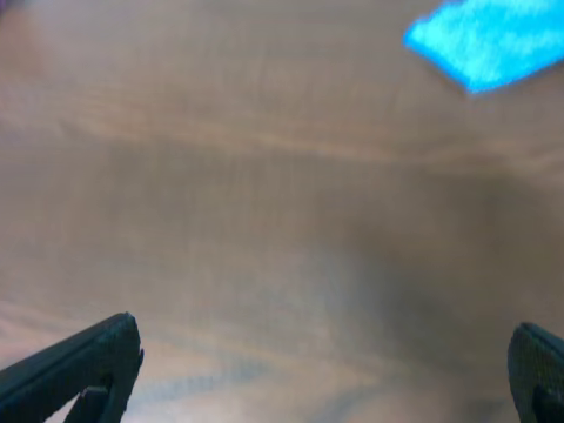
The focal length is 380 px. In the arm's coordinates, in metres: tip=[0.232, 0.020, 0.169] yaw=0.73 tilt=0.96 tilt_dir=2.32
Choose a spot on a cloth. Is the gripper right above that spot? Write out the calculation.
Cloth: at (491, 40)
Where the gripper would land: (329, 402)
Gap right in the image ≈ 0.164 m
Gap up in the image ≈ 0.329 m
Image right, in the arm's axes = (cos(yaw), sin(yaw)) = (cos(0.73), sin(0.73)) = (0.745, 0.667)
Image up, in the arm's axes = (-sin(yaw), cos(yaw)) = (-0.667, 0.745)
Move = gap right × image right + gap up × image up = 0.164 × (0.745, 0.667) + 0.329 × (-0.667, 0.745) = (-0.097, 0.354) m
Target = tip + move = (0.232, 0.020) + (-0.097, 0.354) = (0.135, 0.374) m
Distance to move = √((-0.097)² + 0.354²) = 0.367 m
Lined up (within 0.02 m)? 0.367 ≥ 0.02, so no
